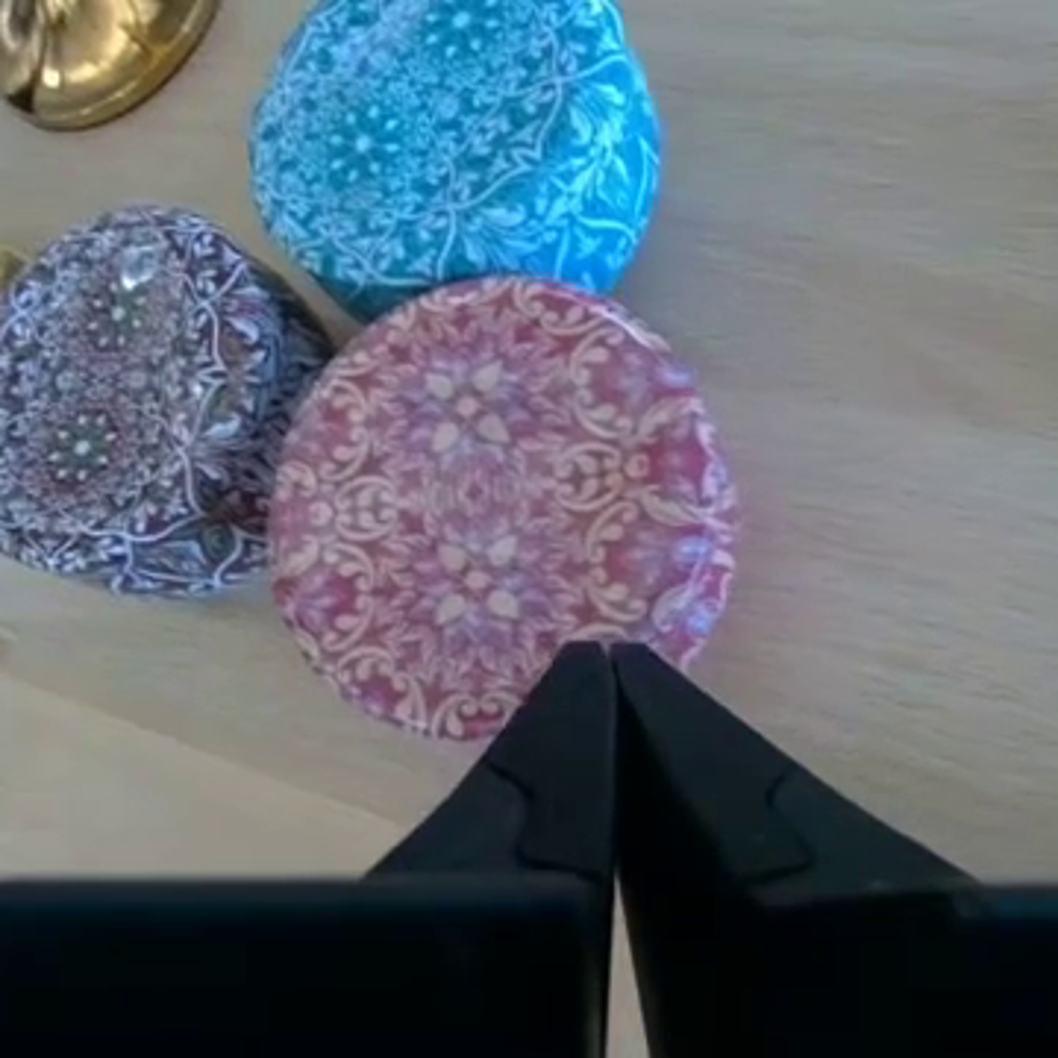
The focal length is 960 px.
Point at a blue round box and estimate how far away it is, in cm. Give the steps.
Pixel: (454, 145)
Edge pixels: (251, 160), (659, 160)
Apparent size = 659 - 251 = 408 px
Actual size ~ 6.3 cm
Depth = focal length * actual size / apparent size = 960 * 6.3 / 408 = 14.8 cm
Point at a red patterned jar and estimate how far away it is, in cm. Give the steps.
Pixel: (506, 504)
Edge pixels: (273, 582), (709, 421)
Apparent size = sqrt((709 - 273)**2 + (582 - 421)**2) = 465 px
Actual size ~ 6.0 cm
Depth = focal length * actual size / apparent size = 960 * 6.0 / 465 = 12.4 cm
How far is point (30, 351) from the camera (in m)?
0.155
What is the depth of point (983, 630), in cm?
13.1
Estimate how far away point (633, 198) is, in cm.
14.4
